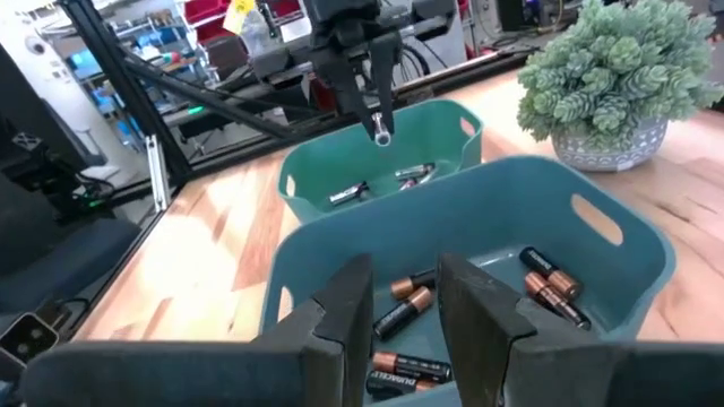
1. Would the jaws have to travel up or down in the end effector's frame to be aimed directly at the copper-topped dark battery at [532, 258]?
down
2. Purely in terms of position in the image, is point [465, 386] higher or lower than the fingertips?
lower
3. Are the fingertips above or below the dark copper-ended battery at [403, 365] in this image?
above
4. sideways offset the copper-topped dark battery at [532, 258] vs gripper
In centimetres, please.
10.9 cm right
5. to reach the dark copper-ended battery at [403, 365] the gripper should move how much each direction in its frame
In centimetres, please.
1.2 cm right, 11.6 cm down, 8.2 cm forward
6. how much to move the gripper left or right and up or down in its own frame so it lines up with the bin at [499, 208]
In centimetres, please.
9.1 cm right, 4.3 cm down
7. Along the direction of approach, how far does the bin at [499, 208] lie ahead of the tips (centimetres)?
16.6 cm
